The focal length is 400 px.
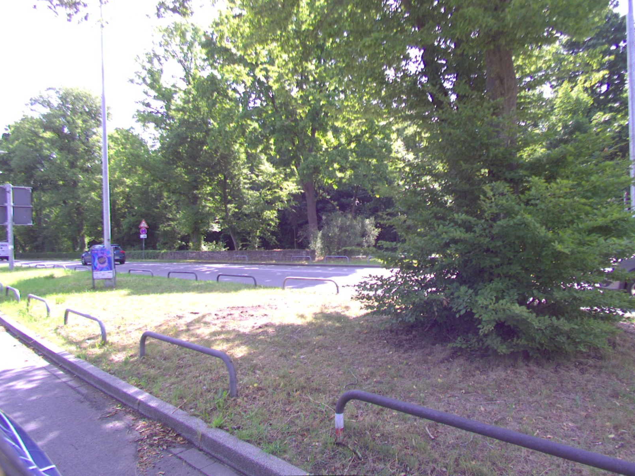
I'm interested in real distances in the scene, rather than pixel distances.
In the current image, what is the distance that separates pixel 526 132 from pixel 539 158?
71 cm

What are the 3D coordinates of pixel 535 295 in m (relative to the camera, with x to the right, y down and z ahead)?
(2.16, 0.55, 3.86)

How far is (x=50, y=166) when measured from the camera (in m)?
48.6

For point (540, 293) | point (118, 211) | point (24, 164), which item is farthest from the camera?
point (24, 164)

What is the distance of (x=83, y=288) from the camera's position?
39.2ft

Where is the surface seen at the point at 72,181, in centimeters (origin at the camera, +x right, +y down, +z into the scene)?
(-3233, -732, 5316)

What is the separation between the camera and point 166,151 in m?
30.2

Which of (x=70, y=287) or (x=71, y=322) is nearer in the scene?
(x=71, y=322)

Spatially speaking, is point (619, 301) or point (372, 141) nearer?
point (619, 301)

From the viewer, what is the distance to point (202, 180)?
105 feet

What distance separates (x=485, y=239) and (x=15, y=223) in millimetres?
27676

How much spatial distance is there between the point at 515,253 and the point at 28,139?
65.9 meters

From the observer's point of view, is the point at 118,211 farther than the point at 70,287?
Yes

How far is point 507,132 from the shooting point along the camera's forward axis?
4.46 metres

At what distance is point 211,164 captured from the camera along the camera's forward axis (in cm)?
2836

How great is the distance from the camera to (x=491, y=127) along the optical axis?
415cm

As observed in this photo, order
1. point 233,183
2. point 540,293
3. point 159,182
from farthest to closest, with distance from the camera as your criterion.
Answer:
point 159,182 → point 233,183 → point 540,293

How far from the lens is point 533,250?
3804 millimetres

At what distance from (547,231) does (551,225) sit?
0.32 m

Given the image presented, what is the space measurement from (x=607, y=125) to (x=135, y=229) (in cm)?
4512

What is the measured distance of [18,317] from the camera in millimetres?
7986

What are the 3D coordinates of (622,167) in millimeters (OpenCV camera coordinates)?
(3379, -757, 4283)

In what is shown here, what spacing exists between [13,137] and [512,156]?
67.5m
